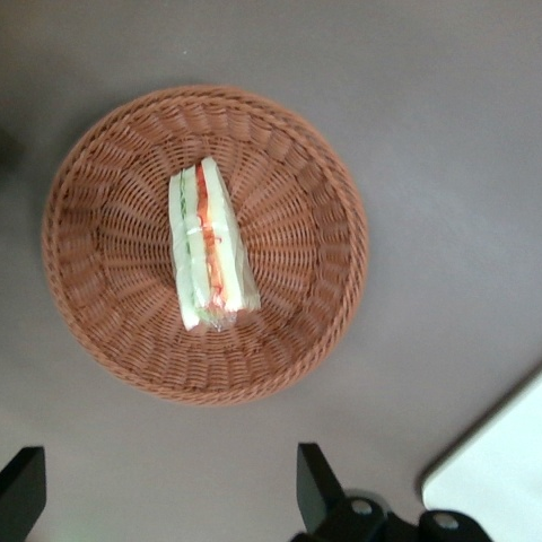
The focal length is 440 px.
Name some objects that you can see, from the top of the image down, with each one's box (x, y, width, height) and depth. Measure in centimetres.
brown wicker basket: [43, 86, 324, 319], 42.1 cm
wrapped sandwich: [168, 157, 92, 173], 33.7 cm

